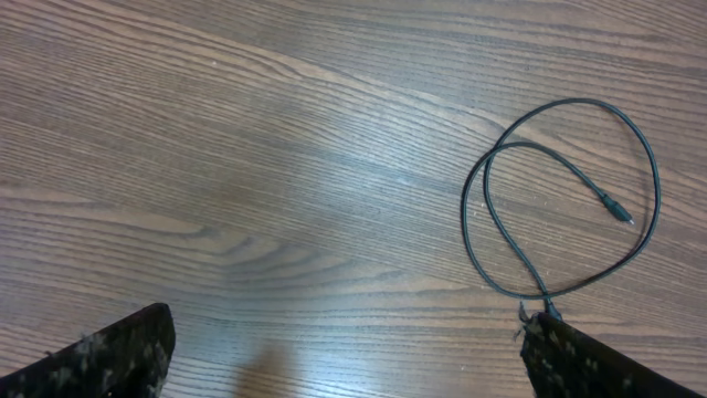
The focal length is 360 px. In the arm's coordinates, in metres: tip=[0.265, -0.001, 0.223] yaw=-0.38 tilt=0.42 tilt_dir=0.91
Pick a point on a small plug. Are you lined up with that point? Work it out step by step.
Small plug: at (614, 208)
Going straight down, the gripper lands at: (321, 222)
Error right in the picture ≈ 0.289 m
Error up in the picture ≈ 0.015 m
Picture right, in the arm's axes = (cos(yaw), sin(yaw)) = (cos(-0.38), sin(-0.38)) = (0.929, -0.371)
Picture up, in the arm's axes = (-sin(yaw), cos(yaw)) = (0.371, 0.929)
Move = error right × picture right + error up × picture up = 0.289 × (0.929, -0.371) + 0.015 × (0.371, 0.929) = (0.274, -0.093) m
New position = tip + move = (0.265, -0.001) + (0.274, -0.093) = (0.539, -0.094) m
Distance to move = √(0.274² + (-0.093)²) = 0.289 m
Lined up (within 0.02 m)? 0.289 ≥ 0.02, so no
